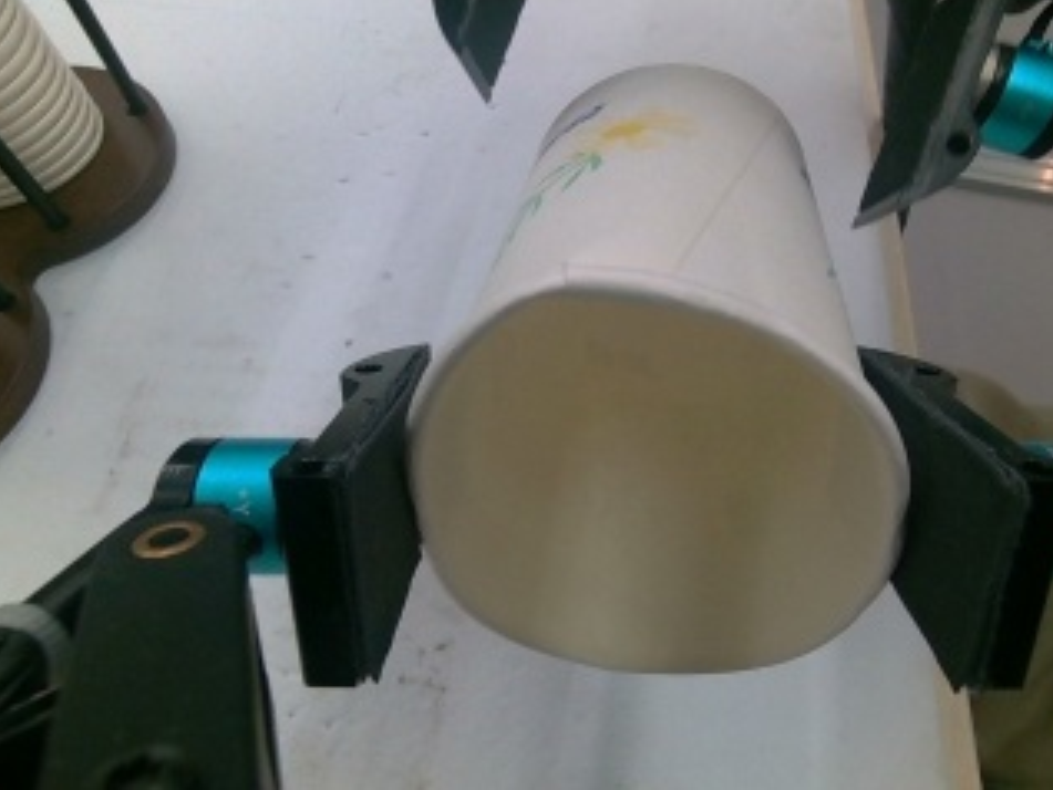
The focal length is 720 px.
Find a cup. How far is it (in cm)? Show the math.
Pixel: (659, 466)
Edges: (408, 469), (845, 318)
Apparent size = sqrt((845 - 408)**2 + (469 - 318)**2) = 462 px
Real size ~ 5.3 cm
Distance from the camera = focal length * real size / apparent size = 720 * 5.3 / 462 = 8.3 cm
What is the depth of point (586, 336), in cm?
7.4
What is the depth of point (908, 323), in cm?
26.9
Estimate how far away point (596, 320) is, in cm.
7.3
